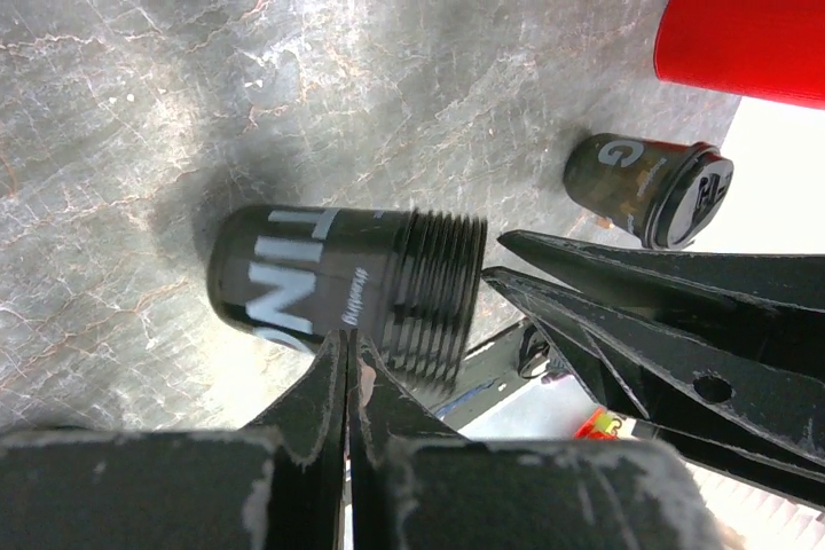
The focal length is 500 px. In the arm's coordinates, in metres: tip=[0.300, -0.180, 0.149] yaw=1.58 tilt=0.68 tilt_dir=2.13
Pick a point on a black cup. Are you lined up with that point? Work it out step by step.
Black cup: at (651, 183)
Going straight down, the gripper lands at: (189, 195)
Gap right in the image ≈ 0.321 m
Gap up in the image ≈ -0.039 m, ignoring height (the point only appears above the landing spot because of the viewpoint)
Image right, in the arm's axes = (cos(yaw), sin(yaw)) = (cos(1.58), sin(1.58)) = (-0.009, 1.000)
Image up, in the arm's axes = (-sin(yaw), cos(yaw)) = (-1.000, -0.009)
Move = gap right × image right + gap up × image up = 0.321 × (-0.009, 1.000) + (-0.039) × (-1.000, -0.009) = (0.036, 0.321) m
Goal = tip + move = (0.300, -0.180) + (0.036, 0.321) = (0.336, 0.141) m
Distance to move = √(0.036² + 0.321²) = 0.323 m
Lined up (within 0.02 m)? 0.323 ≥ 0.02, so no
